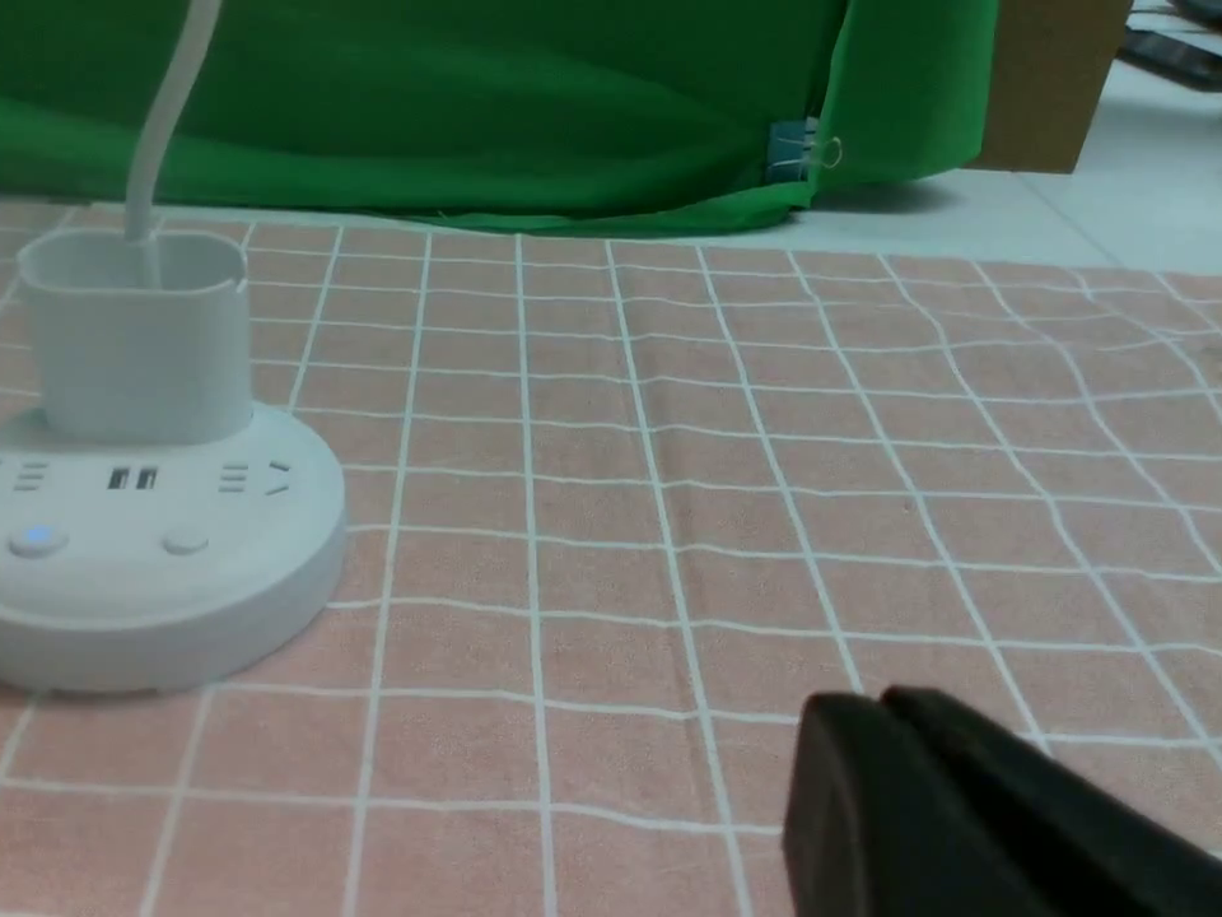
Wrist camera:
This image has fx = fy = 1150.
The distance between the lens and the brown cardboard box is seventy-two centimetres.
